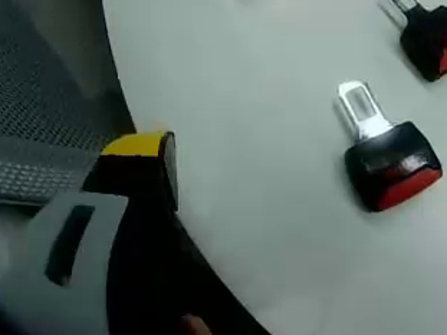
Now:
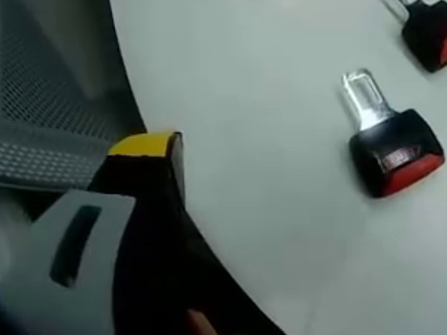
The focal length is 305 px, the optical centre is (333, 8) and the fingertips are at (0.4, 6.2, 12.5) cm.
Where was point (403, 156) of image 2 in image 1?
[399, 170]
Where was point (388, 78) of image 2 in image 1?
[386, 88]
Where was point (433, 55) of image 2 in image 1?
[432, 64]
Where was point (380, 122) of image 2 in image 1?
[376, 135]
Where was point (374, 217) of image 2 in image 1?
[371, 231]
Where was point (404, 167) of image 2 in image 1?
[401, 181]
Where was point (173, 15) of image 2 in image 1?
[167, 23]
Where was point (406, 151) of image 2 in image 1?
[403, 164]
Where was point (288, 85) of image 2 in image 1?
[282, 96]
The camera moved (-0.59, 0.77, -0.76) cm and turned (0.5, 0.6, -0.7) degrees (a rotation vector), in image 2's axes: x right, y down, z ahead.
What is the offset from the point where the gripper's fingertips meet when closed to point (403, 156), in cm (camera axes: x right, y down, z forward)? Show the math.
Match in image 1: (399, 170)
Lens distortion: too large to triangulate
Depth by eye: about 17.0 cm
Right of the camera: about 4.4 cm
Down from the camera: about 9.2 cm
Offset = (right, down, depth) - fingertips = (4.4, 9.2, 17.0) - (0.4, 6.2, 12.5) = (4.0, 3.0, 4.5) cm
Is that point where the fingertips would close? no
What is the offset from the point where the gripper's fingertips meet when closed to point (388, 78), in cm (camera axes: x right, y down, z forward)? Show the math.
Match in image 1: (386, 88)
Lens distortion: small
Corrected for the turn = (386, 88) rotated by (-0.5, -0.6, 0.7) degrees = (382, 91)
Shift in y = 91 - 78 = 13 px
Pixels from centre = 91 - 8 = 83 px
Depth = (focal length * move down - pixels from centre * move ahead) / shift = (305 * 0.77 - 83 * (-0.76)) / 13 = (234.85 - (-63.08)) / 13 = 297.93 / 13 = 22.9 cm
Right of the camera: about 4.3 cm
Down from the camera: about 5.4 cm
Offset = (right, down, depth) - fingertips = (4.3, 5.4, 22.9) - (0.4, 6.2, 12.5) = (3.9, -0.8, 10.4) cm
Is that point where the fingertips would close? no
